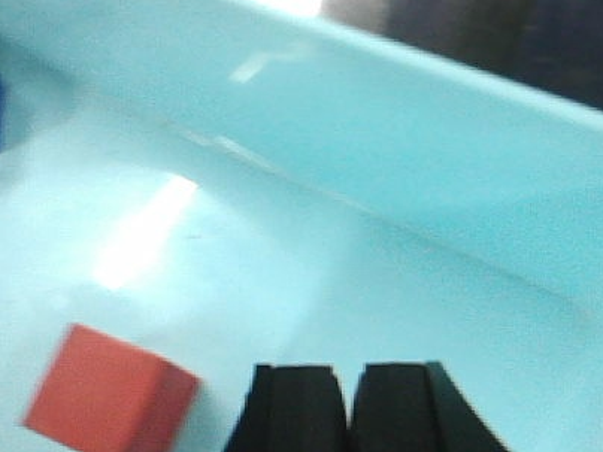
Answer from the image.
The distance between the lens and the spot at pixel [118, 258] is twenty-nine centimetres.
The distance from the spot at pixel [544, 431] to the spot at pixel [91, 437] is fourteen centimetres.
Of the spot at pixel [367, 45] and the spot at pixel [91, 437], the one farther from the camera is the spot at pixel [91, 437].
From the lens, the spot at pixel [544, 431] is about twenty-four centimetres away.
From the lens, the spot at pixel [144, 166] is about thirty-one centimetres away.
